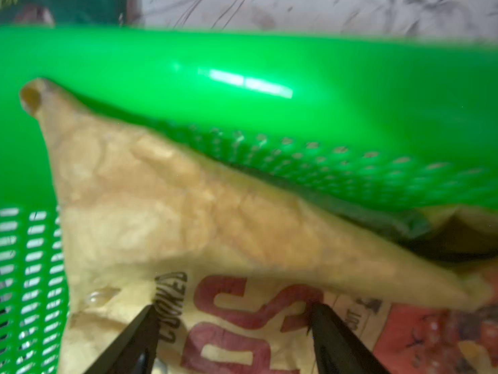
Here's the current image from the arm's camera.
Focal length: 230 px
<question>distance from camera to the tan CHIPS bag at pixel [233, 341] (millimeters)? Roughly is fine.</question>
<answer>82</answer>
